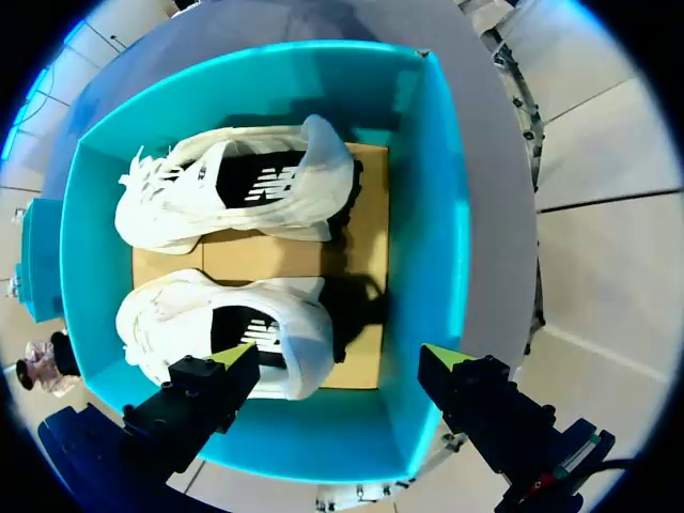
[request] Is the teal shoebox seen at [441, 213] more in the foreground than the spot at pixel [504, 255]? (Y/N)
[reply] Y
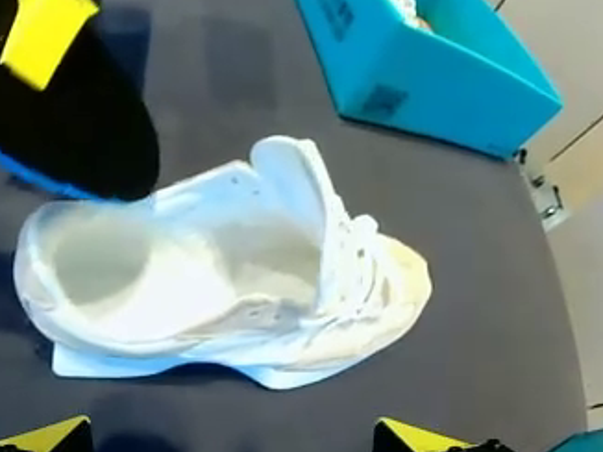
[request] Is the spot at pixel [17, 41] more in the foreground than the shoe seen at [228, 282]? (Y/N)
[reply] Y
